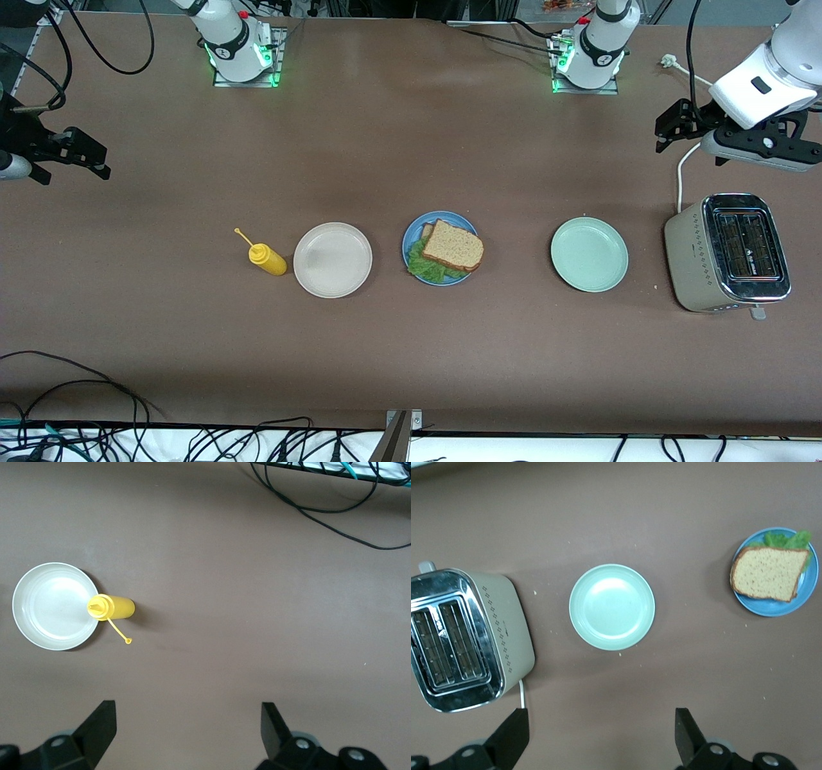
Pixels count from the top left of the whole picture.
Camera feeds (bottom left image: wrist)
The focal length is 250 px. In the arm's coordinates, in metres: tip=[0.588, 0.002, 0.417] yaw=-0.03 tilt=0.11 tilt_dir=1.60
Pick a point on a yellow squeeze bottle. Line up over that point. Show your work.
Yellow squeeze bottle: at (110, 607)
Going straight down, the gripper lands at: (202, 640)
Offset right in the image ≈ -0.155 m
Offset up in the image ≈ 0.075 m
Image right, in the arm's axes = (cos(yaw), sin(yaw)) = (cos(-0.03), sin(-0.03)) = (1.000, -0.030)
Image up, in the arm's axes = (-sin(yaw), cos(yaw)) = (0.030, 1.000)
Move = offset right · image right + offset up · image up = -0.155 · (1.000, -0.030) + 0.075 · (0.030, 1.000) = (-0.153, 0.080) m
Target = tip + move = (0.588, 0.002) + (-0.153, 0.080) = (0.435, 0.082) m
Length of the move = √((-0.153)² + 0.080²) = 0.173 m
Lined up already (within 0.02 m)? 0.173 ≥ 0.02, so no
